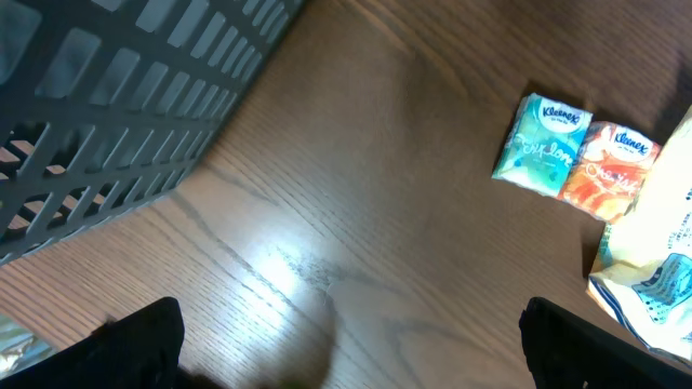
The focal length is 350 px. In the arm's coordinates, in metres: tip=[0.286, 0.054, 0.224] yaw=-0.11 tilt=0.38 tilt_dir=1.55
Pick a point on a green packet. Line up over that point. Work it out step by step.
Green packet: at (25, 350)
Going straight down, the gripper lands at: (356, 212)
Error right in the picture ~ -0.336 m
Error up in the picture ~ -0.147 m
Picture right, in the arm's axes = (cos(yaw), sin(yaw)) = (cos(-0.11), sin(-0.11)) = (0.994, -0.110)
Picture up, in the arm's axes = (-sin(yaw), cos(yaw)) = (0.110, 0.994)
Move = error right * picture right + error up * picture up = -0.336 * (0.994, -0.110) + (-0.147) * (0.110, 0.994) = (-0.350, -0.109) m
Target = tip + move = (0.286, 0.054) + (-0.350, -0.109) = (-0.064, -0.055) m
Length of the move = sqrt((-0.350)**2 + (-0.109)**2) = 0.367 m
Lined up before the move (within 0.02 m)? 0.367 >= 0.02, so no
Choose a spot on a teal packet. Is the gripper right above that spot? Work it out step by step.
Teal packet: at (551, 124)
Going straight down, the gripper lands at: (356, 212)
Error right in the picture ~ 0.158 m
Error up in the picture ~ 0.077 m
Picture right, in the arm's axes = (cos(yaw), sin(yaw)) = (cos(-0.11), sin(-0.11)) = (0.994, -0.110)
Picture up, in the arm's axes = (-sin(yaw), cos(yaw)) = (0.110, 0.994)
Move = error right * picture right + error up * picture up = 0.158 * (0.994, -0.110) + 0.077 * (0.110, 0.994) = (0.166, 0.059) m
Target = tip + move = (0.286, 0.054) + (0.166, 0.059) = (0.452, 0.113) m
Length of the move = sqrt(0.166**2 + 0.059**2) = 0.176 m
Lined up (within 0.02 m)? 0.176 >= 0.02, so no
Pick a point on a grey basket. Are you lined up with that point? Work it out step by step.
Grey basket: at (128, 71)
Going straight down, the gripper lands at: (356, 212)
Error right in the picture ~ -0.098 m
Error up in the picture ~ 0.082 m
Picture right, in the arm's axes = (cos(yaw), sin(yaw)) = (cos(-0.11), sin(-0.11)) = (0.994, -0.110)
Picture up, in the arm's axes = (-sin(yaw), cos(yaw)) = (0.110, 0.994)
Move = error right * picture right + error up * picture up = -0.098 * (0.994, -0.110) + 0.082 * (0.110, 0.994) = (-0.088, 0.092) m
Target = tip + move = (0.286, 0.054) + (-0.088, 0.092) = (0.198, 0.146) m
Length of the move = sqrt((-0.088)**2 + 0.092**2) = 0.127 m
Lined up (within 0.02 m)? 0.127 >= 0.02, so no
